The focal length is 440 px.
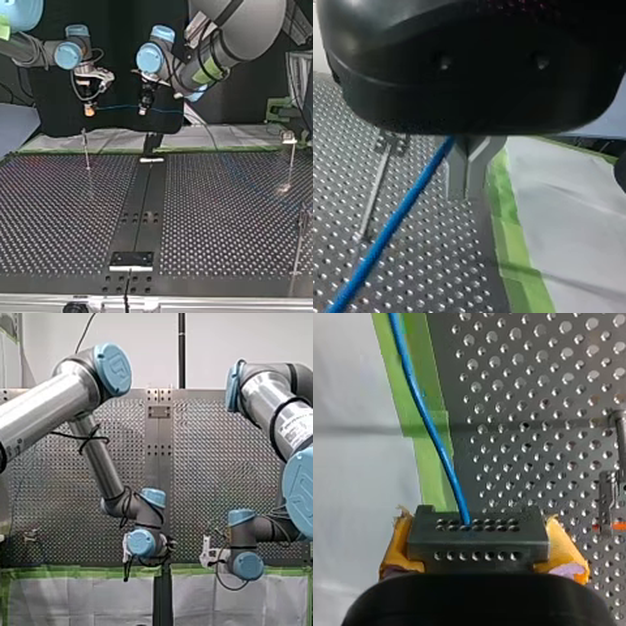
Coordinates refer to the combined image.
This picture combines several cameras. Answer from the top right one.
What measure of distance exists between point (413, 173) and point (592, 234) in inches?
10.56

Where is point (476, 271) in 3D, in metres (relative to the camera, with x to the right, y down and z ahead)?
(0.007, 0.122, 0.466)

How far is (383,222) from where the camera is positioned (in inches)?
18.93

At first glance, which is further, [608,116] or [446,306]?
[608,116]

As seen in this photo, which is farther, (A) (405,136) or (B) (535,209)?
(B) (535,209)

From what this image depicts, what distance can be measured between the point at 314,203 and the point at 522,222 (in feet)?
0.89

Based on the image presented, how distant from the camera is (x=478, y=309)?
0.42 m

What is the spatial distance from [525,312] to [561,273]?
0.326ft

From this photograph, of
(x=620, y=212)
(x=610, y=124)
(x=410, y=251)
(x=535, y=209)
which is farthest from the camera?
(x=610, y=124)

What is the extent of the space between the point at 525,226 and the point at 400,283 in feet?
0.73

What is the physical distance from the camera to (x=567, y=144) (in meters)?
0.94

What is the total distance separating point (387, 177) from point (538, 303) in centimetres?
24.3

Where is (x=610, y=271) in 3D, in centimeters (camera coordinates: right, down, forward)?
(17.6, 14.5, 56.8)

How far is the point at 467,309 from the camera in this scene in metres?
0.41

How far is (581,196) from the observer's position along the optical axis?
2.428 feet

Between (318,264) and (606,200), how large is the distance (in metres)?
0.54

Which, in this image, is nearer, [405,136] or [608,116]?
[405,136]

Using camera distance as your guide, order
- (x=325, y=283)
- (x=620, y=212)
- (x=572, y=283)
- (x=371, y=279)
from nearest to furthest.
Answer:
(x=325, y=283) → (x=371, y=279) → (x=572, y=283) → (x=620, y=212)

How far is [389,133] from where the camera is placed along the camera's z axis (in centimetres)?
39.6

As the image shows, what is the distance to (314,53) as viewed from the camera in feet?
4.05

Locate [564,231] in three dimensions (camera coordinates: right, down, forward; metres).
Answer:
(0.129, 0.103, 0.615)

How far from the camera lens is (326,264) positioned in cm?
39.6

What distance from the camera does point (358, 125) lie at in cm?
67.1
